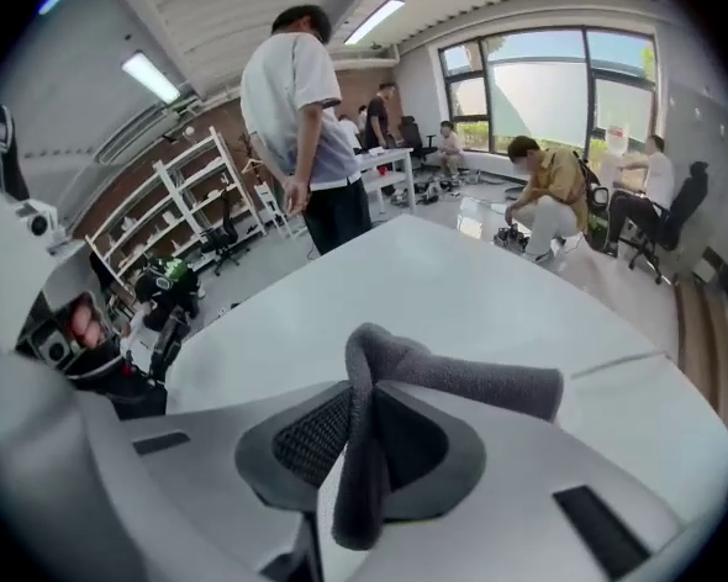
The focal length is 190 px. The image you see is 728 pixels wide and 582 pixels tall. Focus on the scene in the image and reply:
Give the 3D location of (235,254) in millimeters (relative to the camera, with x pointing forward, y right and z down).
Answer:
(2741, -2169, -613)

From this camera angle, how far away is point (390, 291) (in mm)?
267

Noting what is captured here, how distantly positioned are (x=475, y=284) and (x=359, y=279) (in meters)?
0.174

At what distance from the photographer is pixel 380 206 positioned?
231.2cm

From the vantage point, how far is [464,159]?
9.113 feet

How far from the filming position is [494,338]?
0.584ft

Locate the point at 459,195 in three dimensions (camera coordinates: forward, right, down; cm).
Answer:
(224.2, 131.7, -131.2)

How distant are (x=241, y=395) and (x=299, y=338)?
112mm

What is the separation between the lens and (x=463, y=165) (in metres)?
2.861

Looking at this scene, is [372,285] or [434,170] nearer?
[372,285]

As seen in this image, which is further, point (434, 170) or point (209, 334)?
point (434, 170)

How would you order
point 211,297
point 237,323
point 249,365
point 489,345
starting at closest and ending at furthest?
1. point 489,345
2. point 249,365
3. point 237,323
4. point 211,297

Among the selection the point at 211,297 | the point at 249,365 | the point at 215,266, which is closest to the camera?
the point at 249,365

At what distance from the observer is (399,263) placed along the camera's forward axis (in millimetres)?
304

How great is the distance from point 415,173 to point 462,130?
129.5 cm

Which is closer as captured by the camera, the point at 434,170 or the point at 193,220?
the point at 193,220

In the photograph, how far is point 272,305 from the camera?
0.311 metres

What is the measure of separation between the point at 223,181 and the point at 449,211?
3.512 m

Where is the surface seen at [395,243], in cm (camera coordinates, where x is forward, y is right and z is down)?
(34.7, 6.0, -9.0)

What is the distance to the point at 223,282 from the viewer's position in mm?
2204

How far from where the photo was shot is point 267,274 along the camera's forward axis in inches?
80.70

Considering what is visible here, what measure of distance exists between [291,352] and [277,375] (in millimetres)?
36

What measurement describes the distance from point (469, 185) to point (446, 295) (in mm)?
3102
